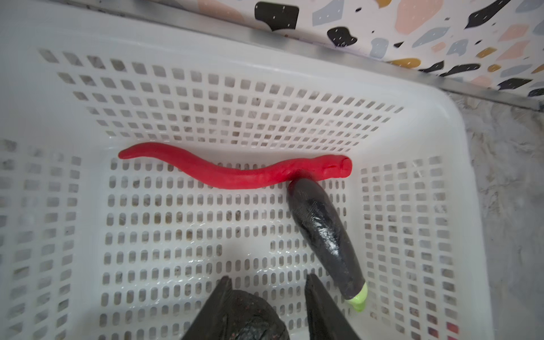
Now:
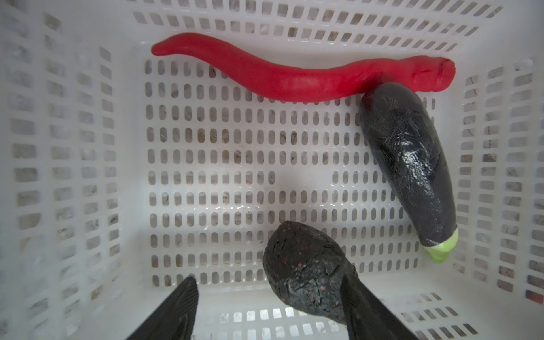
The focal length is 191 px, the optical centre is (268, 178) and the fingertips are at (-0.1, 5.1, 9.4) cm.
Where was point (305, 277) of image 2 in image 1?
out of view
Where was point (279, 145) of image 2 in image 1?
[226, 222]
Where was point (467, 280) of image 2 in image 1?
[380, 324]
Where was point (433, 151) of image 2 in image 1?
[335, 230]
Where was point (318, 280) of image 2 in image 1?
out of view
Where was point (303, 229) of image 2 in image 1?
[239, 300]
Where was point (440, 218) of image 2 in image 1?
[349, 277]
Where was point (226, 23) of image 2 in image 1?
[182, 136]
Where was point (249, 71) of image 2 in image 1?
[200, 169]
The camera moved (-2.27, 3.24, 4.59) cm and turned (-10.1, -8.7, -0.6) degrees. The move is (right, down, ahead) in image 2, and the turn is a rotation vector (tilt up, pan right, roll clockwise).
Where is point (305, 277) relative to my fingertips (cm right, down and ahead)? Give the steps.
In image 1: out of view, so can't triangulate
Estimated depth ≈ 11.0 cm
Right of the camera ≈ 2.2 cm
Down from the camera ≈ 5.3 cm
From the fingertips = (right, down, depth) - fingertips = (2.2, 5.3, 11.0) - (-0.1, 5.1, 9.4) = (2.3, 0.2, 1.6) cm
Between the fingers? maybe
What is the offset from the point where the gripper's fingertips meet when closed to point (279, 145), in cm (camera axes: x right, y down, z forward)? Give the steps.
In image 1: (226, 222)
Lens distortion: small, but non-square pixels can throw off triangulation
Estimated depth ≈ 16.1 cm
Right of the camera ≈ 0.9 cm
Down from the camera ≈ -2.6 cm
From the fingertips = (right, down, depth) - fingertips = (0.9, -2.6, 16.1) - (-0.1, 5.1, 9.4) = (1.0, -7.7, 6.7) cm
Between the fingers? no
